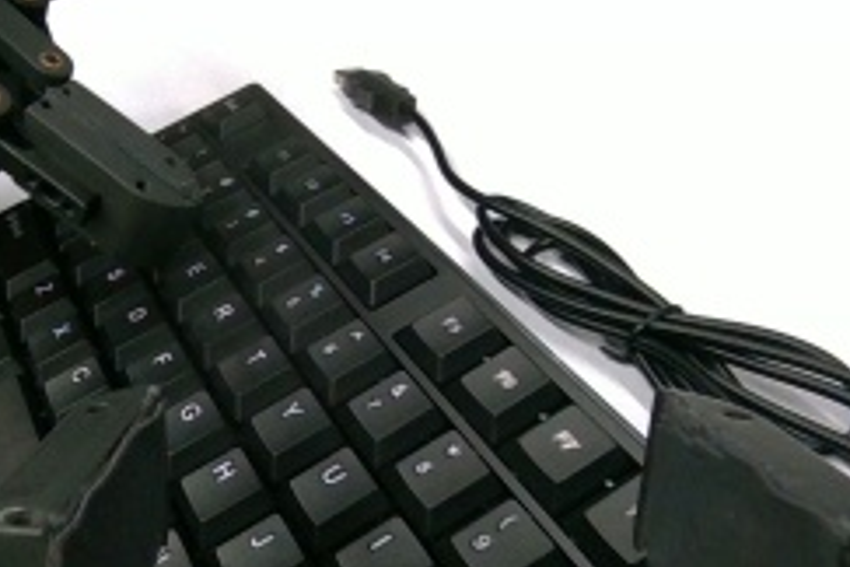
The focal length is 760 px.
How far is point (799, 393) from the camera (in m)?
0.162
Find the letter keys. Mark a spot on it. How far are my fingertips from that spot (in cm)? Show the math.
Where the fingertips would meet: at (388, 422), depth ≈ 11.2 cm
Letter keys: at (341, 484), depth ≈ 15.0 cm
Forward = object depth - fingertip depth = 15.0 - 11.2 = 3.8 cm
Right of the fingertips ≈ -0.6 cm
Down from the fingertips ≈ 1.4 cm
Straight-line distance = sqrt(forward^2 + right^2 + down^2) = sqrt(3.8^2 + (-0.6)^2 + 1.4^2) = 4.1 cm
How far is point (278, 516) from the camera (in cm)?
14.9
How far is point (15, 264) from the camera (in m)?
0.220
